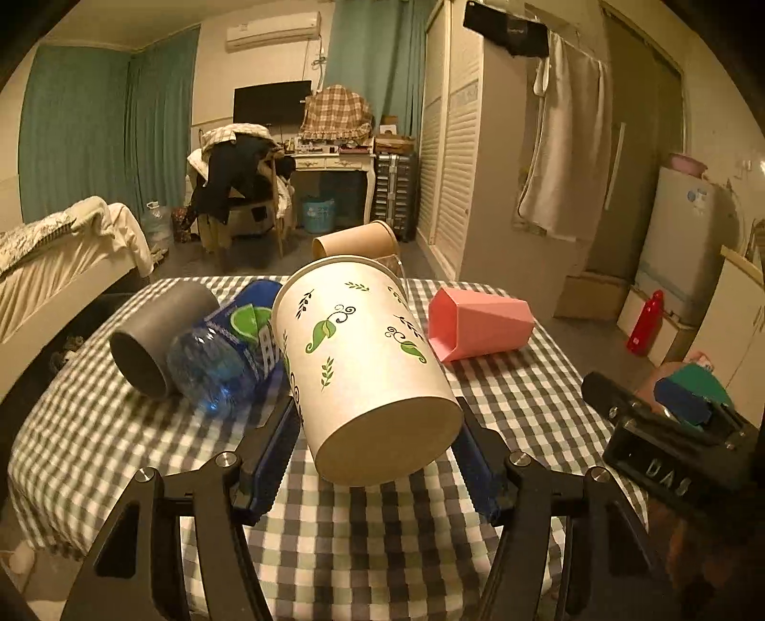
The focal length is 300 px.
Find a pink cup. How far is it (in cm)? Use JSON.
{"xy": [478, 325], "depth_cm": 24.7}
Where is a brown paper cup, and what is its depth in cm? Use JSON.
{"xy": [356, 241], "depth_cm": 34.0}
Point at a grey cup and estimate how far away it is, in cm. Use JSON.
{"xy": [158, 335], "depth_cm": 18.0}
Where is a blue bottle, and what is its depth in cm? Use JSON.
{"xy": [225, 354], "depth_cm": 17.1}
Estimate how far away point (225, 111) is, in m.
1.98
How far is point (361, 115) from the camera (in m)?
2.01
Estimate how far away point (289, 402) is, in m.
0.10
